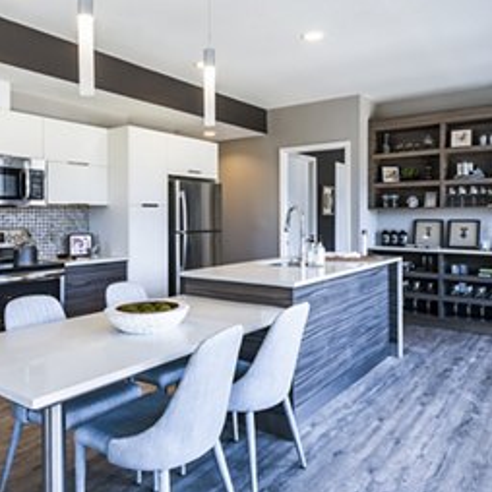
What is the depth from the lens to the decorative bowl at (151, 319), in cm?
212.7
